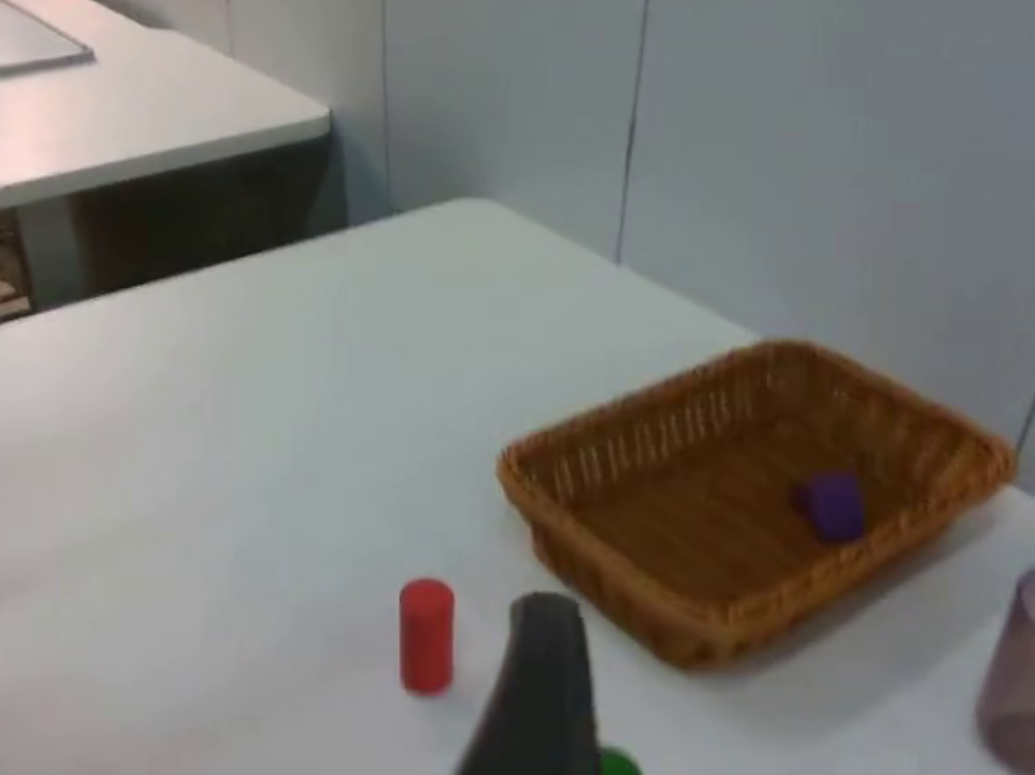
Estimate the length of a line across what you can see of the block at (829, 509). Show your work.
True span ≈ 3.9 cm
Opposite edges: (805, 518), (863, 499)
Span in pixels = √((863 − 805)² + (518 − 499)²) = 61 px
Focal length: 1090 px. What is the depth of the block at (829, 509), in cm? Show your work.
Distance = focal length × true span / span in pixels = 1090 × 3.9 / 61 = 69.7 cm
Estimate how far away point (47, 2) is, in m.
1.847
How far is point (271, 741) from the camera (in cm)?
56.2
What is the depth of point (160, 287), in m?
0.993
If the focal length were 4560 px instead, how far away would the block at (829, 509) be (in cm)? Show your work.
Distance = focal length × true span / span in pixels = 4560 × 3.9 / 61 = 291.5 cm
